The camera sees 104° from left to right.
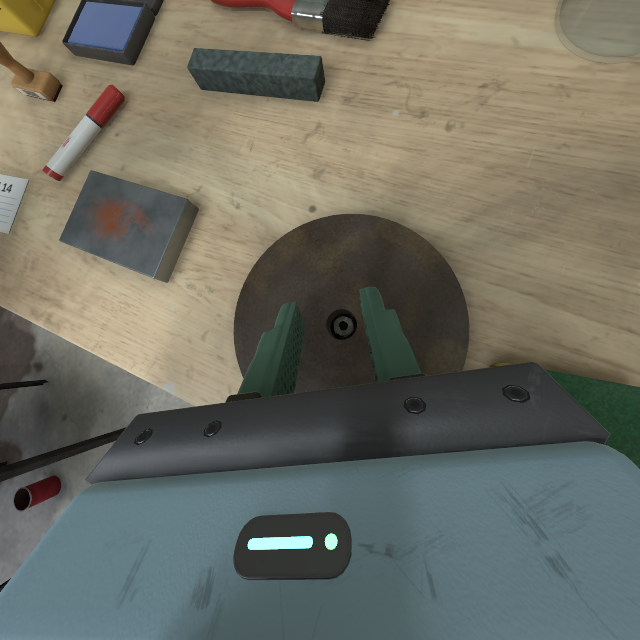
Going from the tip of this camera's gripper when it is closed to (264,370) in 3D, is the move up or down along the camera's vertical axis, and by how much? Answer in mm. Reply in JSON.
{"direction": "down", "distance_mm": 27}

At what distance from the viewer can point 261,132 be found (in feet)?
0.903

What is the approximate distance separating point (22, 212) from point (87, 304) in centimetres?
17.5

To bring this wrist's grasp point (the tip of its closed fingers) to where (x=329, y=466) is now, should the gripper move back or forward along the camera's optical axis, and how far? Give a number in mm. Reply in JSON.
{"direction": "back", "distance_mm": 103}

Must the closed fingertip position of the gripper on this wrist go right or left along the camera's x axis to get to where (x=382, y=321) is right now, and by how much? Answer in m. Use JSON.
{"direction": "right", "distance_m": 0.021}

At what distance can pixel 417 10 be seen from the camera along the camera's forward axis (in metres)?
0.259

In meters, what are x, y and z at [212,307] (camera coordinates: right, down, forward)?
(-0.112, -0.013, 0.260)

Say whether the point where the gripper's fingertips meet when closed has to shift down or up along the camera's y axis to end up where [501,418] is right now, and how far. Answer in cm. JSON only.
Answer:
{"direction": "down", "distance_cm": 2.6}

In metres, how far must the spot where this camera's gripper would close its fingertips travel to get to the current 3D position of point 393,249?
0.095

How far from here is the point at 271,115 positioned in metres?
0.276

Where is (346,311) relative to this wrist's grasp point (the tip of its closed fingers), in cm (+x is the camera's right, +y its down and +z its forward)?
(1.7, -0.1, 6.8)

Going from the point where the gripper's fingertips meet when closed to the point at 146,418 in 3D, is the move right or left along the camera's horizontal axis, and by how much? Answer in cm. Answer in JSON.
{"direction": "left", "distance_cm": 5.8}

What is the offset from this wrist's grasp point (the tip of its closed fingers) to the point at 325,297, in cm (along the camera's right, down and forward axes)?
(-0.2, -1.3, 6.2)

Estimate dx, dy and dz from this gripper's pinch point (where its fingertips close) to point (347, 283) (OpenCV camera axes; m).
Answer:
(0.017, -0.024, 0.060)

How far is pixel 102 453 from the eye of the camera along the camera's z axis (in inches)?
49.53

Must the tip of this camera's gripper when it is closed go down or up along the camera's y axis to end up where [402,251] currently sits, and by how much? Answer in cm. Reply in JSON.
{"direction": "up", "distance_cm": 5.0}

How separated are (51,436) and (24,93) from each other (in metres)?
1.689

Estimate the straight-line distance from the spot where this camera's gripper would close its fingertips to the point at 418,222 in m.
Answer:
0.143

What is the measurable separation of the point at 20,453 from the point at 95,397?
0.544 metres

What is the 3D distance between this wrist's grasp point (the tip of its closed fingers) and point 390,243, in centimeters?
9.7
